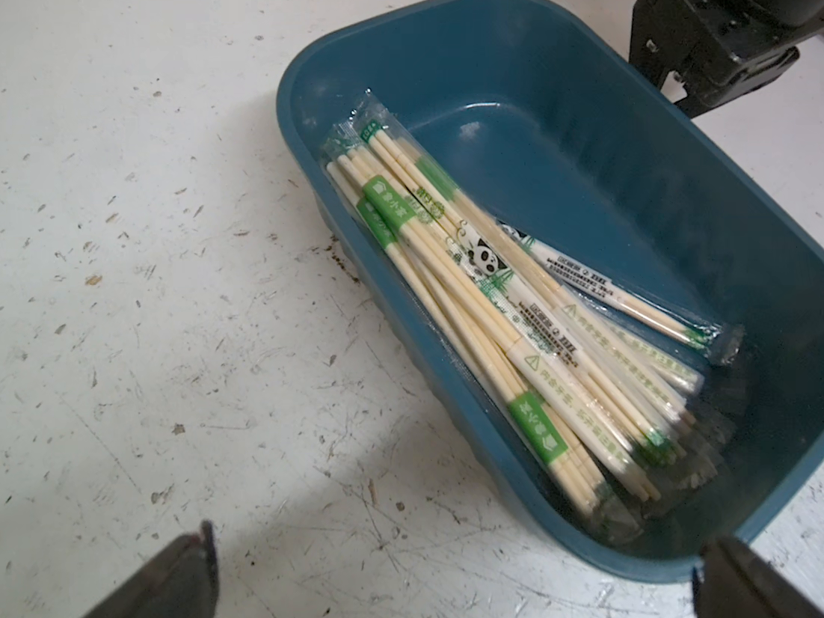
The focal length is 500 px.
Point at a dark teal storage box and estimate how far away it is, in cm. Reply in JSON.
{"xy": [547, 127], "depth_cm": 31.3}
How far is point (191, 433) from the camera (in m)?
0.203
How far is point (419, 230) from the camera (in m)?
0.245
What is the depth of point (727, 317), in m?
0.257
